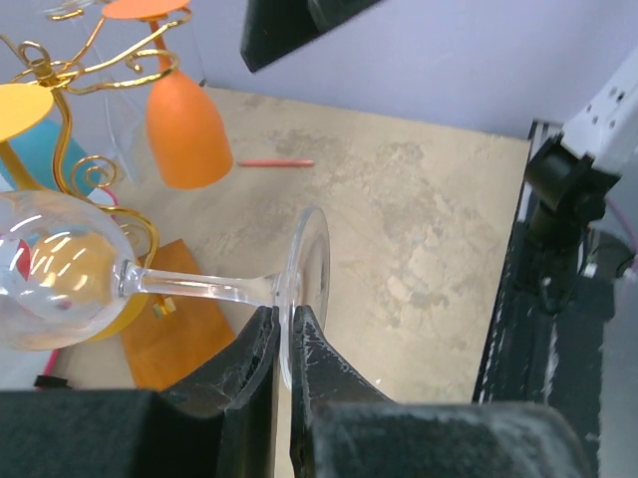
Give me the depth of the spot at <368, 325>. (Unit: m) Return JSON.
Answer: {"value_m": 0.523}
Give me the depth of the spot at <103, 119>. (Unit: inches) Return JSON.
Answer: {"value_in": 31.1}
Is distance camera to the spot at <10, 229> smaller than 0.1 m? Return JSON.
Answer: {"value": false}
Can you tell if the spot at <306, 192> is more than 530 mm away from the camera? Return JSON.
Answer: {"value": true}
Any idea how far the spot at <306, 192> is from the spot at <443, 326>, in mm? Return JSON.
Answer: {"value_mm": 309}
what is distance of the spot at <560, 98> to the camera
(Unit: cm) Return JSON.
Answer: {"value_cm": 72.8}
